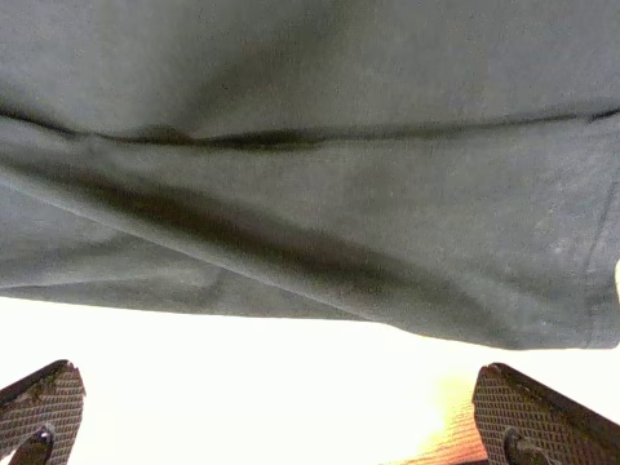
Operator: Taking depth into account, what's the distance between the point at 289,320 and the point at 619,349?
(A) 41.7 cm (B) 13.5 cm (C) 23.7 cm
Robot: (C)
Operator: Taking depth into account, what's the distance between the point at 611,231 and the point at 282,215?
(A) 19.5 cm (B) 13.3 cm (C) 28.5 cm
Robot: (A)
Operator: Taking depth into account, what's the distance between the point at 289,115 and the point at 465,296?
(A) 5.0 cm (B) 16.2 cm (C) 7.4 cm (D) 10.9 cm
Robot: (B)
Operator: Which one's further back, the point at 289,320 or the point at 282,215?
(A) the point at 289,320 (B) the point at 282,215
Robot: (A)
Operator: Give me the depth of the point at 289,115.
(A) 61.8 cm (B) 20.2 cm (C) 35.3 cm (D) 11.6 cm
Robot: (B)
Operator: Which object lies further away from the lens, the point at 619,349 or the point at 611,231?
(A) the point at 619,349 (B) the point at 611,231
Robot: (A)
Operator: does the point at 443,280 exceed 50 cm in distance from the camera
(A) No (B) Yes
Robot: (A)
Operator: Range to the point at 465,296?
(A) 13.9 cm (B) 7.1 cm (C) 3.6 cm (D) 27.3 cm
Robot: (D)
